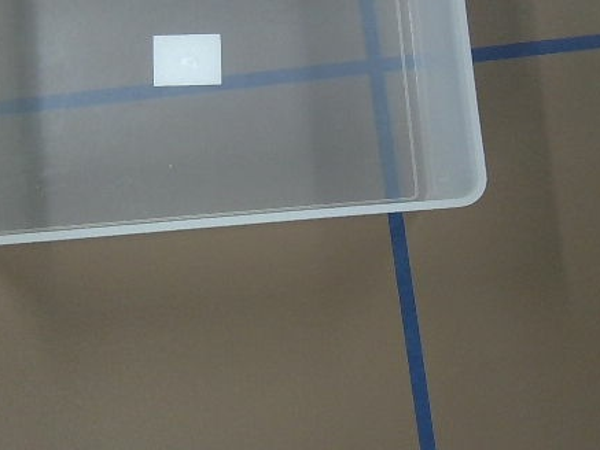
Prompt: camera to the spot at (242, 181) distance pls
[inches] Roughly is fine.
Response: Approx. 18 in.

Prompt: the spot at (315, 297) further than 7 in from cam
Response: Yes.

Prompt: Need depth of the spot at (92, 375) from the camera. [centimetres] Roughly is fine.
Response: Approx. 43 cm.

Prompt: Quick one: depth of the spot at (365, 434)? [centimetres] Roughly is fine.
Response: Approx. 42 cm.

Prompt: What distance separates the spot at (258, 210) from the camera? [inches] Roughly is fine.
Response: Approx. 17 in.

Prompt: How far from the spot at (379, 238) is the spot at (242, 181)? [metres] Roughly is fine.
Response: Approx. 0.10 m.

